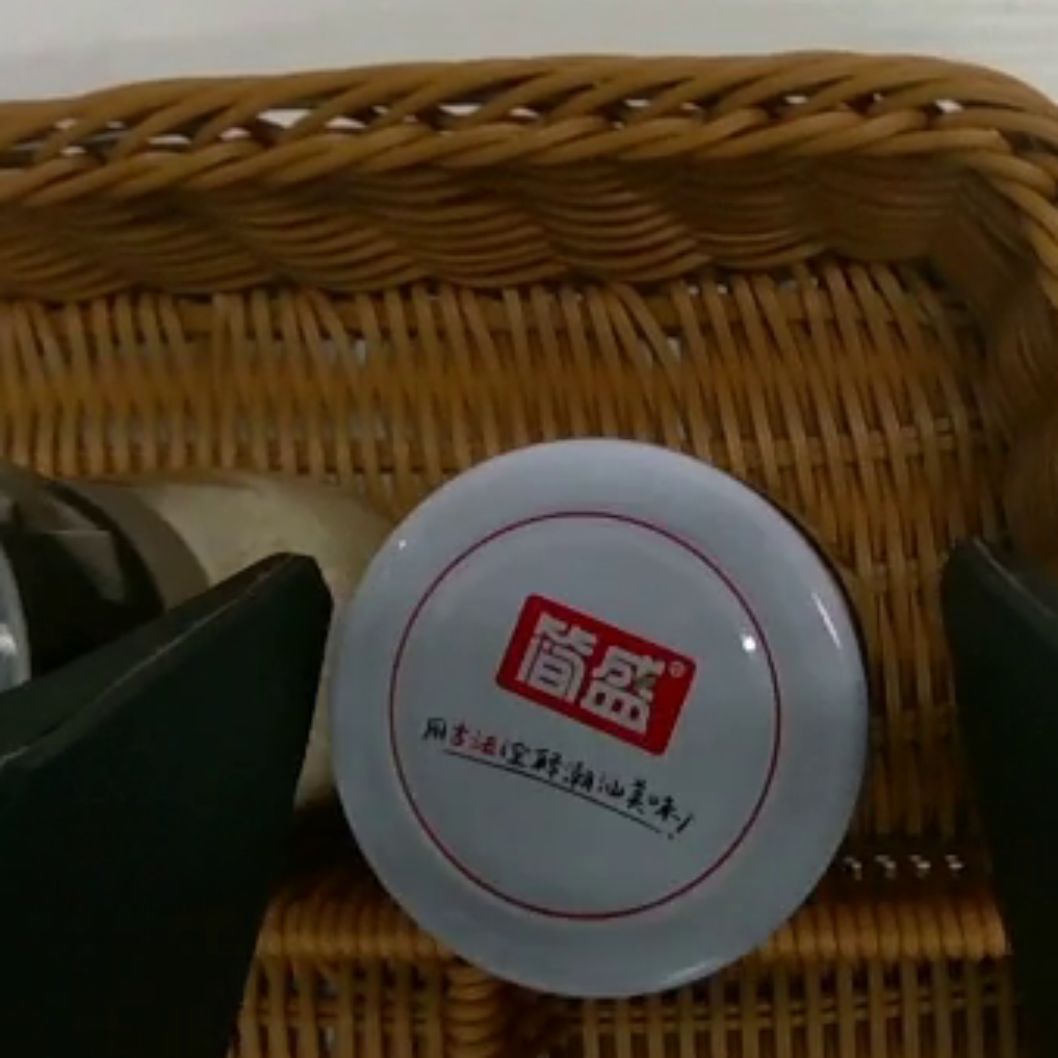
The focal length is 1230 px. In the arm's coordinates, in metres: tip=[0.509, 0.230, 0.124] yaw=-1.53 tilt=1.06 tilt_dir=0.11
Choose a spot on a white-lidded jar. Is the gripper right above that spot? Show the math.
White-lidded jar: at (600, 694)
Where the gripper would land: (632, 575)
Gap right in the image ≈ -0.002 m
Gap up in the image ≈ -0.014 m
Image right, in the arm's axes = (cos(yaw), sin(yaw)) = (cos(-1.53), sin(-1.53)) = (0.041, -0.999)
Image up, in the arm's axes = (-sin(yaw), cos(yaw)) = (0.999, 0.041)
Move = gap right × image right + gap up × image up = -0.002 × (0.041, -0.999) + (-0.014) × (0.999, 0.041) = (-0.014, 0.001) m
New position = tip + move = (0.509, 0.230) + (-0.014, 0.001) = (0.495, 0.231) m
Distance to move = √((-0.014)² + 0.001²) = 0.014 m
Lined up (within 0.02 m)? 0.014 < 0.02, so yes
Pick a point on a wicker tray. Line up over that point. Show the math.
Wicker tray: at (850, 279)
Where the gripper would land: (632, 575)
Gap right in the image ≈ 0.029 m
Gap up in the image ≈ 0.058 m
Image right, in the arm's axes = (cos(yaw), sin(yaw)) = (cos(-1.53), sin(-1.53)) = (0.041, -0.999)
Image up, in the arm's axes = (-sin(yaw), cos(yaw)) = (0.999, 0.041)
Move = gap right × image right + gap up × image up = 0.029 × (0.041, -0.999) + 0.058 × (0.999, 0.041) = (0.059, -0.027) m
New position = tip + move = (0.509, 0.230) + (0.059, -0.027) = (0.568, 0.203) m
Distance to move = √(0.059² + (-0.027)²) = 0.065 m
Lined up to begin with (within 0.02 m)? 0.065 ≥ 0.02, so no
